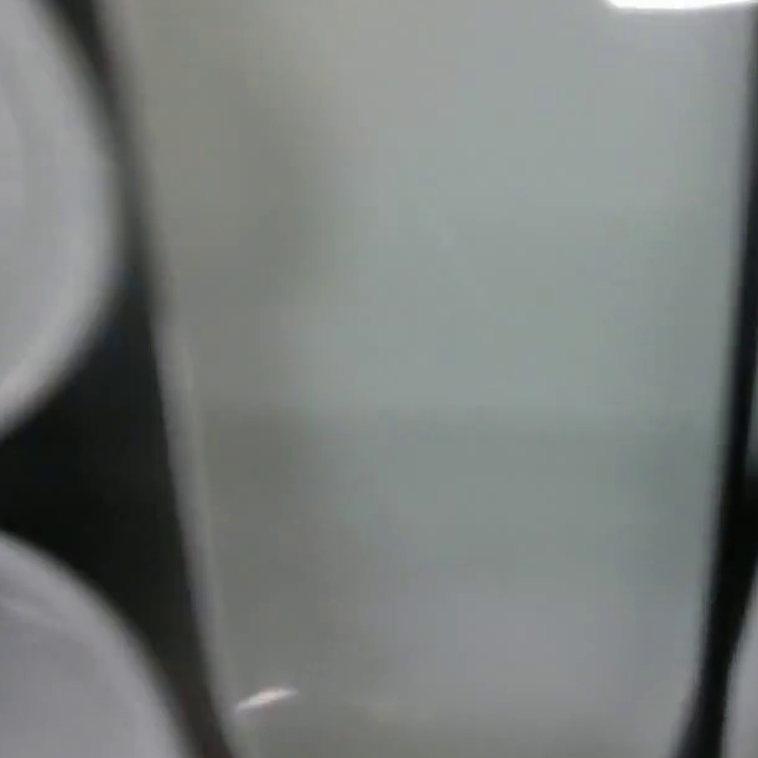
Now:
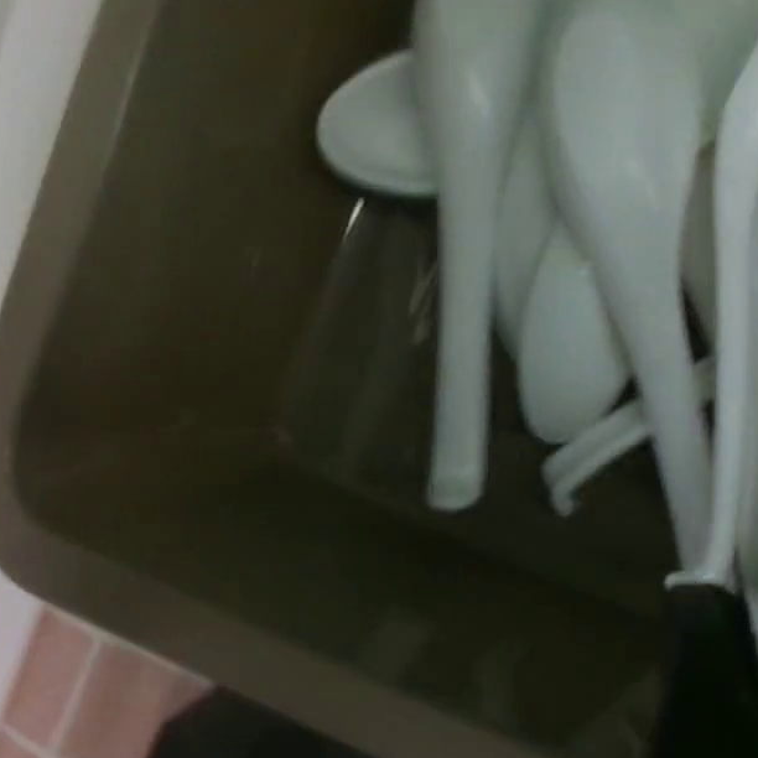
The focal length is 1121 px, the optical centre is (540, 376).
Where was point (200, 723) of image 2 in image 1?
out of view
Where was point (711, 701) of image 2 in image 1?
on the gripper
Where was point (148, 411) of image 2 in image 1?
out of view
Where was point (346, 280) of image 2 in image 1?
out of view
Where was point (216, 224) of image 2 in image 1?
out of view
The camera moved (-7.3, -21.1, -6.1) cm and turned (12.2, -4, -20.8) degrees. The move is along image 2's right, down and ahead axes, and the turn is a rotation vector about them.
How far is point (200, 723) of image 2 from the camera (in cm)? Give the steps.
In image 1: out of view, so can't triangulate
Depth by eye ≈ 30.4 cm
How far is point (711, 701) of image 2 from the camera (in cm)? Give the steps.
In image 1: it moves with the camera, so can't triangulate
Depth by eye ≈ 10.6 cm
